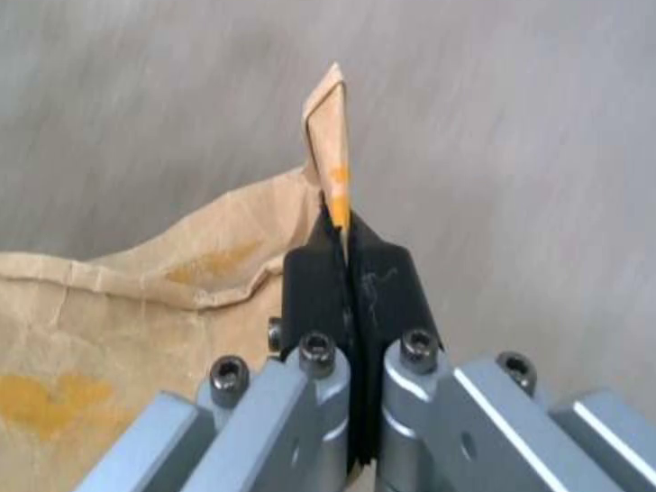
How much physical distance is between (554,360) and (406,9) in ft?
1.898

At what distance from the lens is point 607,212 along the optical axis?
68.1 centimetres

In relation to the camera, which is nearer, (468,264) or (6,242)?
(6,242)

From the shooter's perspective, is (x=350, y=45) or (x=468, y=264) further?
(x=350, y=45)

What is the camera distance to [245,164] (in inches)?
24.27

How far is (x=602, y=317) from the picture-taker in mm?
584

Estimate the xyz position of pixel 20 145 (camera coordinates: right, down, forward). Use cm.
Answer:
(-42.2, -10.3, 57.0)

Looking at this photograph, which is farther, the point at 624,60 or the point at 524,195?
the point at 624,60

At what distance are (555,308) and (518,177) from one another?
177 mm

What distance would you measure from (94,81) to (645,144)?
91.0cm

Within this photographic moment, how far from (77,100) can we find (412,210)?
19.90 inches

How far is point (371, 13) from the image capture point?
0.853 metres

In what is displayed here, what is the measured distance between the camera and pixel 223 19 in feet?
2.538

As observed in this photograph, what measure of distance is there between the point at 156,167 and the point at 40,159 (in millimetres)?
154

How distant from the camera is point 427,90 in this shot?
76.0cm

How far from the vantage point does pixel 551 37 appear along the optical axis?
902 millimetres

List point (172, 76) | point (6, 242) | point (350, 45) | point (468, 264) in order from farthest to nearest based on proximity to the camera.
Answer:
point (350, 45) > point (172, 76) > point (468, 264) > point (6, 242)

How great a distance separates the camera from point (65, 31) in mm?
693

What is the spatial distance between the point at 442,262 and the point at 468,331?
0.077m

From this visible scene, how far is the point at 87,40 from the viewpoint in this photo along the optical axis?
2.270ft

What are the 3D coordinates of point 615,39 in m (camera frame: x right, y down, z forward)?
(0.591, -0.322, 0.937)

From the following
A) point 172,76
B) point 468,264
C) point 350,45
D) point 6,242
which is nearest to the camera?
point 6,242

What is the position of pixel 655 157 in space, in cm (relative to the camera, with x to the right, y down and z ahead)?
(54.5, -11.2, 76.3)
